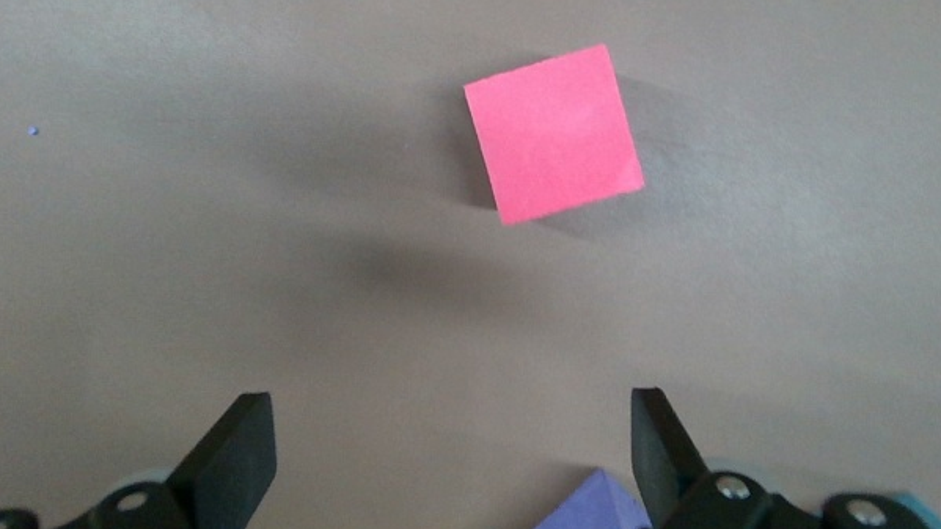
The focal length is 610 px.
How long is a straight line from the fingertips to the plain pale pink foam cube at pixel (550, 123) (centimeters)?
Answer: roughly 11.9 cm
The purple block at pixel (600, 515), left or right of the fingertips, and how much (centimeters)?
Answer: right by 6.0 cm
What's the approach distance from the fingertips to the purple block at pixel (600, 515) (centimeters)?
Answer: roughly 9.5 cm
In the gripper's camera frame: up or down to point at the purple block at pixel (600, 515)?
Answer: down
